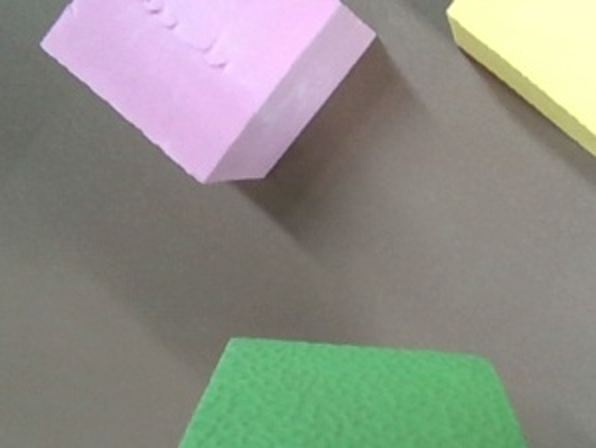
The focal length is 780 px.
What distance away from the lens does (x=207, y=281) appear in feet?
0.942

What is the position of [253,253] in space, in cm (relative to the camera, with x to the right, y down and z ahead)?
(-1.5, 1.1, 28.2)

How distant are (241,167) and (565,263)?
11.2cm

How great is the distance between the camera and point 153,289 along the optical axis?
0.293 meters

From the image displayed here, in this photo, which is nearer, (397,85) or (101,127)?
(397,85)

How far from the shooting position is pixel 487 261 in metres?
0.261

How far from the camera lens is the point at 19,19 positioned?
296mm

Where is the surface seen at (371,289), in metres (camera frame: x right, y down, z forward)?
(0.026, 0.023, 0.272)

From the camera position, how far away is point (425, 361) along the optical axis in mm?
166

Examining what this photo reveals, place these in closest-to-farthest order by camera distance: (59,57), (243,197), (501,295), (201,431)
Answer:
(201,431) < (59,57) < (501,295) < (243,197)

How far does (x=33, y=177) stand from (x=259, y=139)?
4.16 inches

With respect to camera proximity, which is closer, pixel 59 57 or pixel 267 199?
pixel 59 57

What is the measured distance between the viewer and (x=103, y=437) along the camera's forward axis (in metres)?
0.303

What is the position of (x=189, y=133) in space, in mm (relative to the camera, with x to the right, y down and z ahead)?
(-29, -25, 221)

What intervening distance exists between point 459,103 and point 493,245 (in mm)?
49

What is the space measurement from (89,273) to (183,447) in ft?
0.597

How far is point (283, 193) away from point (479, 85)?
77 mm

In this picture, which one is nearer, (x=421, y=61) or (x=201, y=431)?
(x=201, y=431)

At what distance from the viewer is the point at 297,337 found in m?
0.280

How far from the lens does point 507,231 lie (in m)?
0.258

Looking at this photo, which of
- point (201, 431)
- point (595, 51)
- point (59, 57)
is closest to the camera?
point (201, 431)

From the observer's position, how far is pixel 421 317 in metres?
0.268

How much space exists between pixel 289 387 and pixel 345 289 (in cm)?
12.6
